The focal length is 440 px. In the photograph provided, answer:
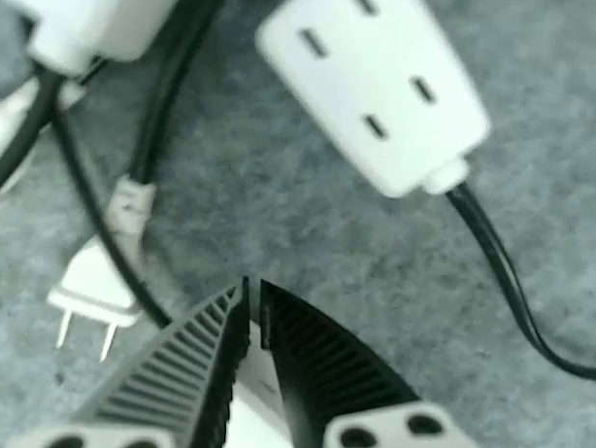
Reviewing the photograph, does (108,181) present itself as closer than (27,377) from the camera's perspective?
Yes

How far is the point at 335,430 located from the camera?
0.07 m

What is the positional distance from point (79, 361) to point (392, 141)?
0.12m

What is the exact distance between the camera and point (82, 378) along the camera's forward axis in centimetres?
14.2

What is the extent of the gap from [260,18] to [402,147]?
46 millimetres

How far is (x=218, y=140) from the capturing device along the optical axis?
115 mm

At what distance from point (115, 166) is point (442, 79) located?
84mm

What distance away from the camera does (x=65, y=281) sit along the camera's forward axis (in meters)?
0.12

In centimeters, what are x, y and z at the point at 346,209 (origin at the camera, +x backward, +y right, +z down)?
(-12.2, 1.3, -0.4)

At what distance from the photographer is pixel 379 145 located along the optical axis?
0.316 feet

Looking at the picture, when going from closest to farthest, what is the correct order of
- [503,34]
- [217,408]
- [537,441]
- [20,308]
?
[217,408], [503,34], [20,308], [537,441]

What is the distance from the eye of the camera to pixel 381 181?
0.10m

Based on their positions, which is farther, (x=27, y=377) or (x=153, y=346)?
(x=27, y=377)

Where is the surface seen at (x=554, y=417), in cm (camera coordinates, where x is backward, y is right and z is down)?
(-15.0, 8.8, 6.6)

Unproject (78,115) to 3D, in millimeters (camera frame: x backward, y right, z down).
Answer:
(-113, -56, -28)

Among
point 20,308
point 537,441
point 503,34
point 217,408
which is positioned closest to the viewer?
point 217,408

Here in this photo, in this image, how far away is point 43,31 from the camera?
90mm

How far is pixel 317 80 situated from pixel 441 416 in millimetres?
68

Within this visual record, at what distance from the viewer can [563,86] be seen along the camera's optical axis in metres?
0.11

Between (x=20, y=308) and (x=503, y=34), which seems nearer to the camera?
(x=503, y=34)

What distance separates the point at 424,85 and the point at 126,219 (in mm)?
81

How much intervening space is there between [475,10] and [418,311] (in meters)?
0.08

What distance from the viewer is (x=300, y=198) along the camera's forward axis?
0.12 metres
